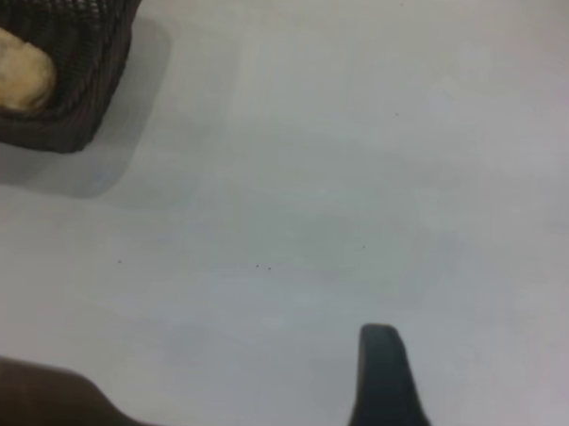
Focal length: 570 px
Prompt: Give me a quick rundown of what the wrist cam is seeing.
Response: The view is mostly a pale, nearly empty surface with a few tiny dark specks on it. A dark woven basket with a tan, rounded item inside is partly visible in the top left corner. Dark gripper parts show along the bottom edge.

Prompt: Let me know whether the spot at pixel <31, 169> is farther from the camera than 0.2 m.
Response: yes

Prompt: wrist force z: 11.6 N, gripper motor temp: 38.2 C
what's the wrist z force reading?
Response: 11.6 N

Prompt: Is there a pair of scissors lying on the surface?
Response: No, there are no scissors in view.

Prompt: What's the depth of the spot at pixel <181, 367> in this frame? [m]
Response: Depth: 0.409 m.

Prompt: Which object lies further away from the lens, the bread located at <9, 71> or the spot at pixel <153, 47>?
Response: Farther: the spot at pixel <153, 47>

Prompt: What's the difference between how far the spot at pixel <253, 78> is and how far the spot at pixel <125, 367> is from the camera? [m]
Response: Looks like 0.125 m.

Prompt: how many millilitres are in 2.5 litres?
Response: 2.5 litres is 2500 millilitres.

